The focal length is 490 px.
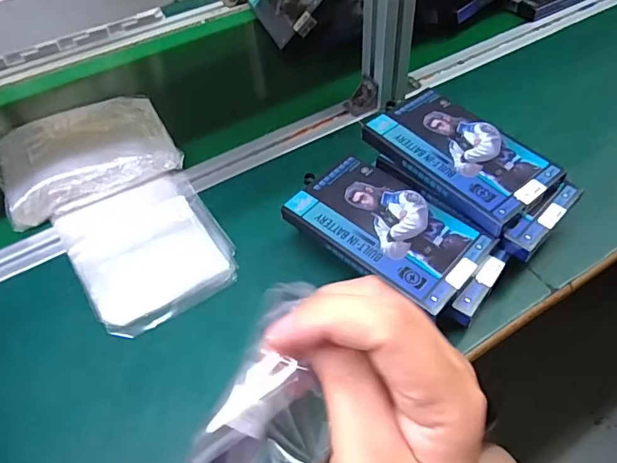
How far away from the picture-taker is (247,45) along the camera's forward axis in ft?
2.88

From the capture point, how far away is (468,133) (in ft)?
1.50

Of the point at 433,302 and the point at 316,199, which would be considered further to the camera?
the point at 316,199

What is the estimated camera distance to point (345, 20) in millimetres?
656

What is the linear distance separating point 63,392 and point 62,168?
0.22 meters

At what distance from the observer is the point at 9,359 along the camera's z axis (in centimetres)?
41.7

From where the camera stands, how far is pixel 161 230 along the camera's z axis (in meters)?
0.49

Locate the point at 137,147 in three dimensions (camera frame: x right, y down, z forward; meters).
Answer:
(-0.180, -0.088, 0.517)

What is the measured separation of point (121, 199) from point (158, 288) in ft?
0.43

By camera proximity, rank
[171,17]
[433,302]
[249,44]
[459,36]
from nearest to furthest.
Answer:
[433,302] → [459,36] → [171,17] → [249,44]

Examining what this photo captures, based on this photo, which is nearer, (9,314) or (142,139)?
(9,314)

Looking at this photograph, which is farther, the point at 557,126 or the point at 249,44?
the point at 249,44

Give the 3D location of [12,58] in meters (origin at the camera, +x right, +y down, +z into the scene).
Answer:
(-0.425, -0.248, 0.710)

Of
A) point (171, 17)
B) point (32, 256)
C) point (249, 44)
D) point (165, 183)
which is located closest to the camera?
point (32, 256)

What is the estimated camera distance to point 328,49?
0.68 m

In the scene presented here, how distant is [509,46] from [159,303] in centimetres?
57.9

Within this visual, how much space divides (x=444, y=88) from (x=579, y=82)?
7.36 inches

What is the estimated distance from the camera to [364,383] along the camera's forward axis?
166 millimetres

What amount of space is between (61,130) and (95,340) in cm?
25.0

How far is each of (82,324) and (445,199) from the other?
33.7 centimetres

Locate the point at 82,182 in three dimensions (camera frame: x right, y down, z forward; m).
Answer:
(-0.227, -0.049, 0.495)

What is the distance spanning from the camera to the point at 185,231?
483 millimetres

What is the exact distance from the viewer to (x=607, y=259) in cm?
44.5
